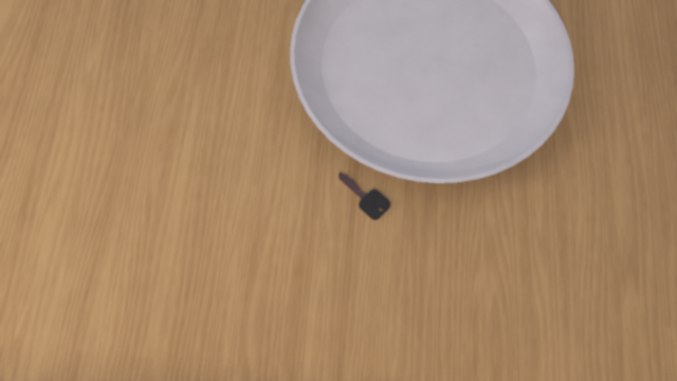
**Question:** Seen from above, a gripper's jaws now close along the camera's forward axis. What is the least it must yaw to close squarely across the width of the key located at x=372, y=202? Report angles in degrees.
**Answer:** 44 degrees.

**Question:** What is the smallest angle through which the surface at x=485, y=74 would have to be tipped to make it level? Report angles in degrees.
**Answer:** 0 degrees.

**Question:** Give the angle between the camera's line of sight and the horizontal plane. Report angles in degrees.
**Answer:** 67 degrees.

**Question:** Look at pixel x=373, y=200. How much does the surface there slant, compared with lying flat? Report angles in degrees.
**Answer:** 0 degrees.

